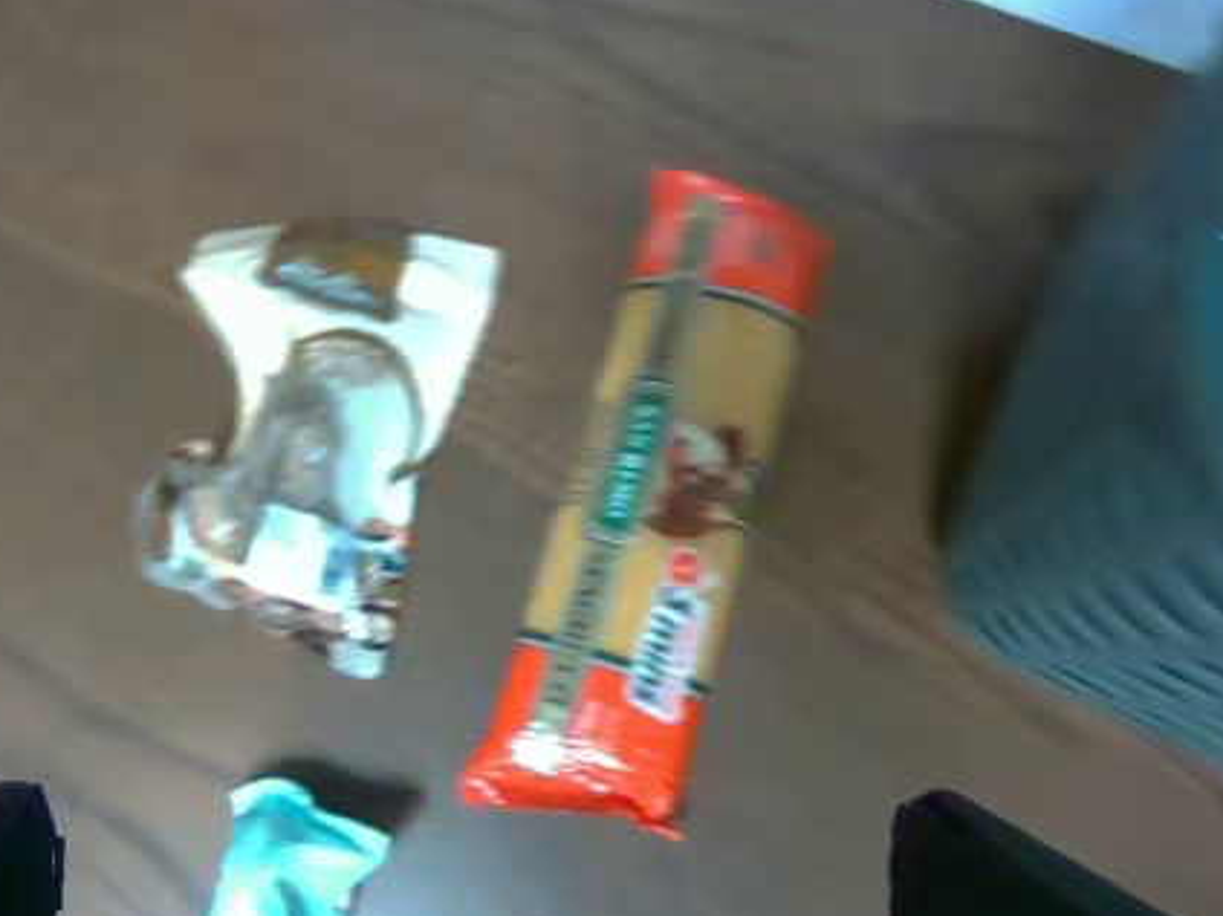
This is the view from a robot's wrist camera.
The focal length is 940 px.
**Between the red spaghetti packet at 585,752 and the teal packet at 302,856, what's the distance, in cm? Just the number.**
12.5

